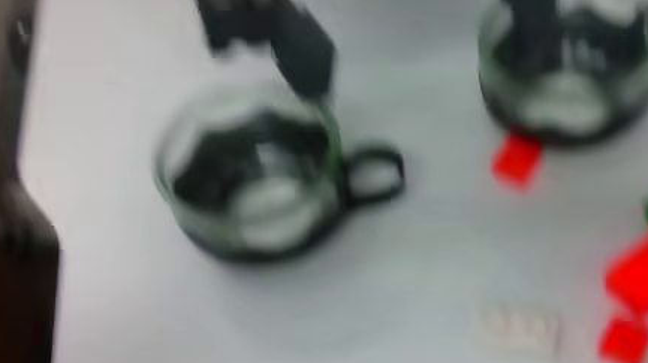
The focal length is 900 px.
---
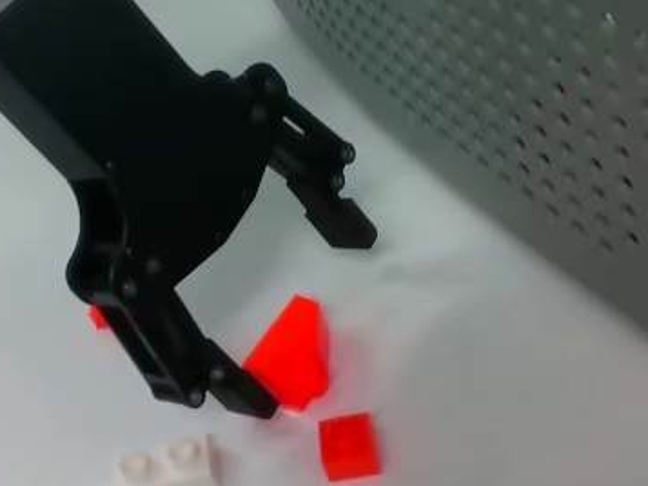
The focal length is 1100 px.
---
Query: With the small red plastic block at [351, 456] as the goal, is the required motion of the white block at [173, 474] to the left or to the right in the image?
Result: right
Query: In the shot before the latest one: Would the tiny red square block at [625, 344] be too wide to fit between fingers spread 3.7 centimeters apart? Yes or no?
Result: no
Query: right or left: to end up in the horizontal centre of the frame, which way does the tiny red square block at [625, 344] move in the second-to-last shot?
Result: left
